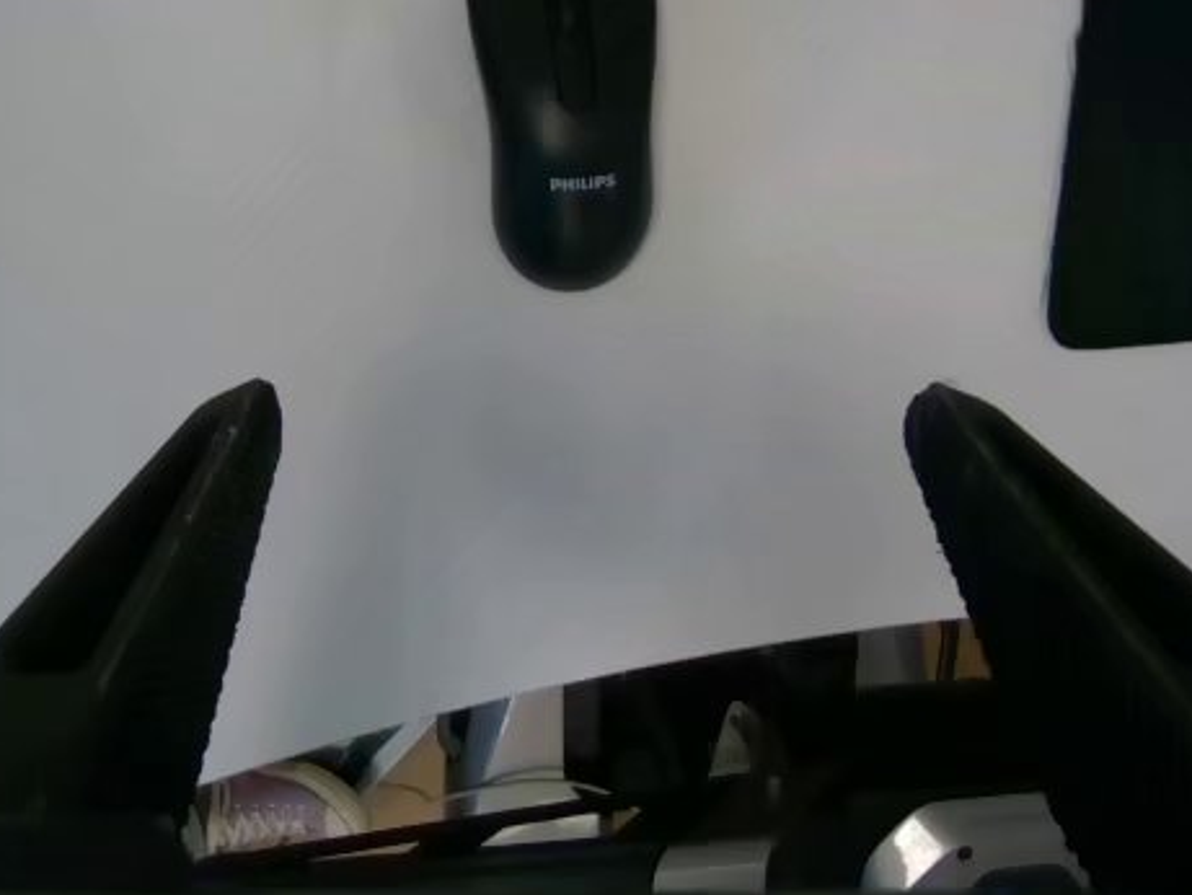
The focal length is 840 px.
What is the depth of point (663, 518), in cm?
33.1
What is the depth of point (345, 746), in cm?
34.7
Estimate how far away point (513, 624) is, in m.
0.338
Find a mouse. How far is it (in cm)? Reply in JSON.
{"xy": [564, 133], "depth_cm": 25.5}
